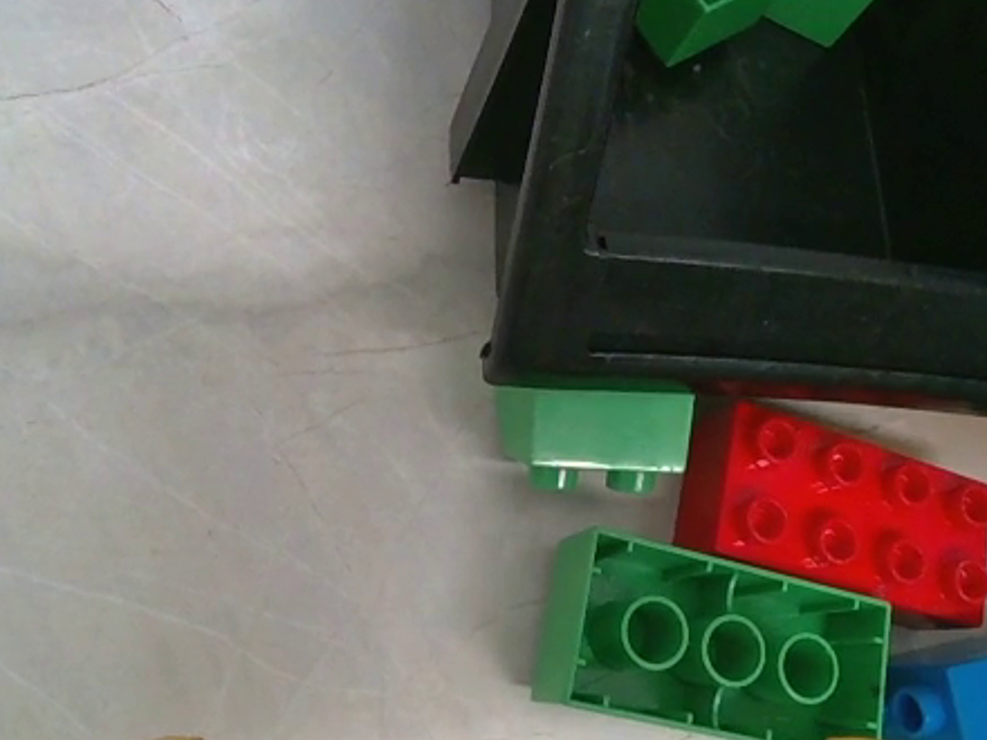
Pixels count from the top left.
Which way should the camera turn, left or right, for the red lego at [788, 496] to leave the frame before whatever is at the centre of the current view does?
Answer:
Left
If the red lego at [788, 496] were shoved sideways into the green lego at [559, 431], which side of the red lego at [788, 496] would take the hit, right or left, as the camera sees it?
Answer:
Left
